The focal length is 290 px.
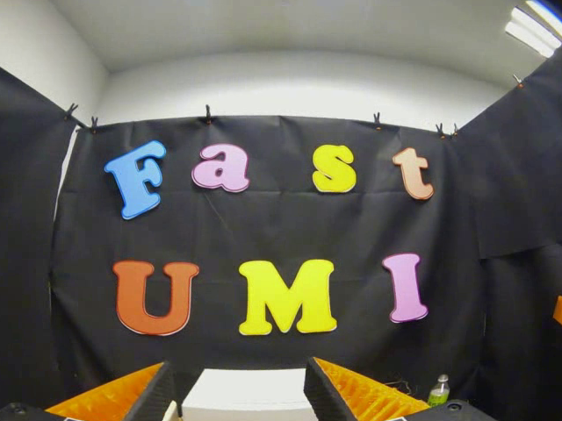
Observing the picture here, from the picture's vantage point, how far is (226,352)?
0.747 metres

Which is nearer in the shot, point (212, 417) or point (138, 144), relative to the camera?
point (212, 417)

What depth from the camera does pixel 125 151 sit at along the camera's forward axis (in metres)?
0.963

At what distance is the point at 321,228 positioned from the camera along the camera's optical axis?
965mm

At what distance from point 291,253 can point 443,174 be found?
2.798 ft

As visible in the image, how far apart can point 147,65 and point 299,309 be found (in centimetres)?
205.7

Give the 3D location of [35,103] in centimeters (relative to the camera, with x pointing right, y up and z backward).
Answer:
(-86.3, 49.7, -66.0)

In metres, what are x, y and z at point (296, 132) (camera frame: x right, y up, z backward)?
(0.070, 0.365, -1.120)

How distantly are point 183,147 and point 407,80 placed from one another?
5.486 feet

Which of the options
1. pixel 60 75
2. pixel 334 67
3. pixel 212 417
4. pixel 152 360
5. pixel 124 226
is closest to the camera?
pixel 212 417

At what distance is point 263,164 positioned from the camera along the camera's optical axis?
3.405ft

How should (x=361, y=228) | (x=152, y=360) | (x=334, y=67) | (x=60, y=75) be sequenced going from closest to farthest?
(x=152, y=360)
(x=361, y=228)
(x=60, y=75)
(x=334, y=67)

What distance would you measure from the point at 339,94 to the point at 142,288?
154.4 cm

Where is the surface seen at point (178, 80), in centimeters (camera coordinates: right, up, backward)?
(-62.6, 99.8, -157.7)

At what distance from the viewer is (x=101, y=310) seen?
0.720m

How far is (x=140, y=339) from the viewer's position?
712 mm

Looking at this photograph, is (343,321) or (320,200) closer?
(343,321)

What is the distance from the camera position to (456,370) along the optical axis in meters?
0.782

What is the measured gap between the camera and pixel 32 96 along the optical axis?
63.5cm

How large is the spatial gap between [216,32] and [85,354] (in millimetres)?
2191

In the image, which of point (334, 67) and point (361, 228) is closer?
point (361, 228)

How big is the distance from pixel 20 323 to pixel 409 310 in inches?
51.18

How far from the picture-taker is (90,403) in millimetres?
70
